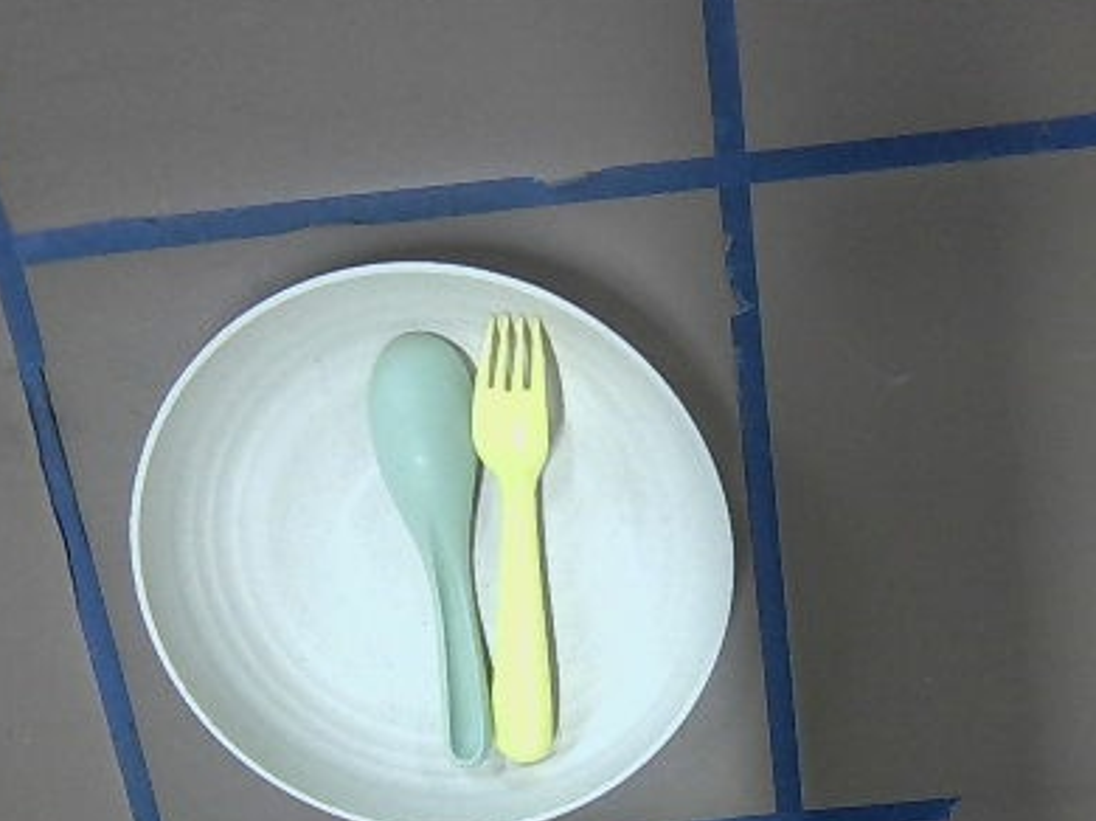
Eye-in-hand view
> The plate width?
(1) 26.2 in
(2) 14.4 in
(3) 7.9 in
3
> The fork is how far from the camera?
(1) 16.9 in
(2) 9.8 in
1
